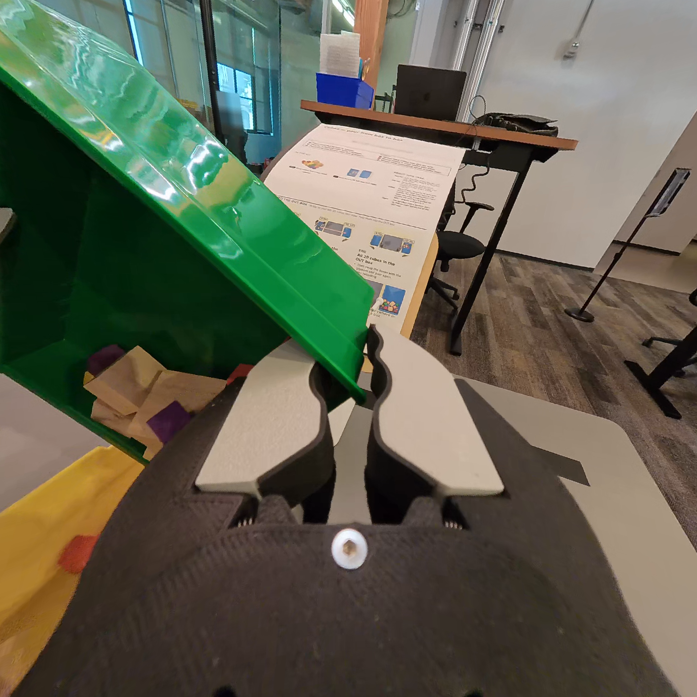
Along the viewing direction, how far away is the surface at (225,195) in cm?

Seen from the camera, the surface at (225,195) lies at a depth of 11.7 cm.

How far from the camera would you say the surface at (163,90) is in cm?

The photo places the surface at (163,90) at a depth of 13.7 cm.

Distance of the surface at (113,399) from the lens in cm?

The surface at (113,399) is at a depth of 22.8 cm.

